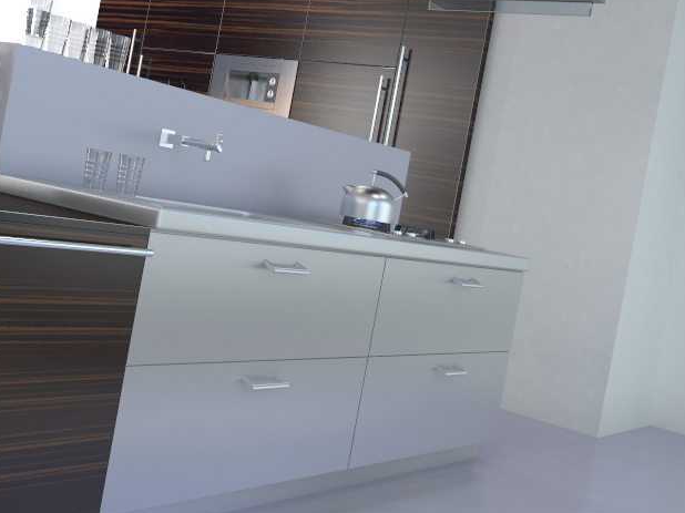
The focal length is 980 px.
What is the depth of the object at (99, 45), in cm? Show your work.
Edge pixels: (101, 28), (96, 64)
Actual size: about 11.9 cm
Apparent size = sqrt((101 - 96)^2 + (64 - 28)^2) = 36 px
Distance from the camera = focal length * actual size / apparent size = 980 * 11.9 / 36 = 323.9 cm
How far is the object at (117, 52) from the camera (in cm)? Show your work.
Edge pixels: (120, 34), (114, 69)
Actual size: about 11.9 cm
Apparent size = sqrt((120 - 114)^2 + (69 - 34)^2) = 36 px
Distance from the camera = focal length * actual size / apparent size = 980 * 11.9 / 36 = 323.9 cm
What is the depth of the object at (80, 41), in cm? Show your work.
Edge pixels: (83, 22), (76, 59)
Actual size: about 12.0 cm
Apparent size = sqrt((83 - 76)^2 + (59 - 22)^2) = 38 px
Distance from the camera = focal length * actual size / apparent size = 980 * 12.0 / 38 = 309.5 cm
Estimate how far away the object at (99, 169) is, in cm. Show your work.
Edge pixels: (99, 149), (91, 190)
Actual size: about 11.9 cm
Apparent size = sqrt((99 - 91)^2 + (190 - 149)^2) = 42 px
Distance from the camera = focal length * actual size / apparent size = 980 * 11.9 / 42 = 277.7 cm
